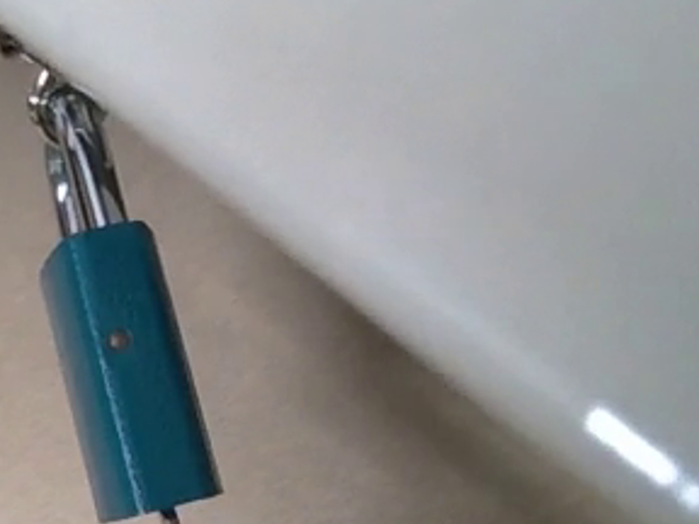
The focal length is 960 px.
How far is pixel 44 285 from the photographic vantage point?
3.36 inches

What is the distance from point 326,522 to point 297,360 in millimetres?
22

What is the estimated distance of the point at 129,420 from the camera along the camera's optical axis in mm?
79

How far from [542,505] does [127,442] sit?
53mm

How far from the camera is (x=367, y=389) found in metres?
0.124

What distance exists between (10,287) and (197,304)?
0.118 feet

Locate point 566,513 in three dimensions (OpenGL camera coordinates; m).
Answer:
(0.024, -0.028, -0.111)

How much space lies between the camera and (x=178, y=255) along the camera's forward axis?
14.1 cm

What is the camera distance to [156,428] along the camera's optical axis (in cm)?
7.9

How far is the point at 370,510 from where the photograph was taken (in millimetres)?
118

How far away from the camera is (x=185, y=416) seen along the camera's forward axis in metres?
0.081

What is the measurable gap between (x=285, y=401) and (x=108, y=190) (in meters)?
0.049

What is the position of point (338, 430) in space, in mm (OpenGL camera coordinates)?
(-2, -22, -123)

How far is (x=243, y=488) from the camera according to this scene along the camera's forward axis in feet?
0.409

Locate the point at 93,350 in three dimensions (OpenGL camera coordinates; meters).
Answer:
(-0.022, -0.008, -0.081)

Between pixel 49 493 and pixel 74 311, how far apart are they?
0.064 m

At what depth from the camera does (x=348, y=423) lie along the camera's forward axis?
0.123 metres
